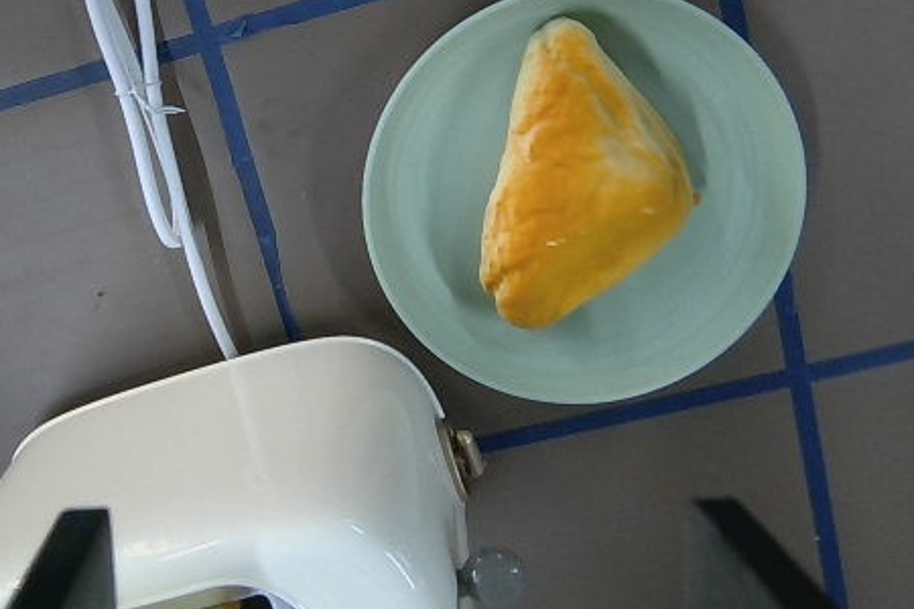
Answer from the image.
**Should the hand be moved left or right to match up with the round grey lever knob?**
right

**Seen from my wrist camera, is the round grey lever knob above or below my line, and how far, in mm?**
down by 109 mm

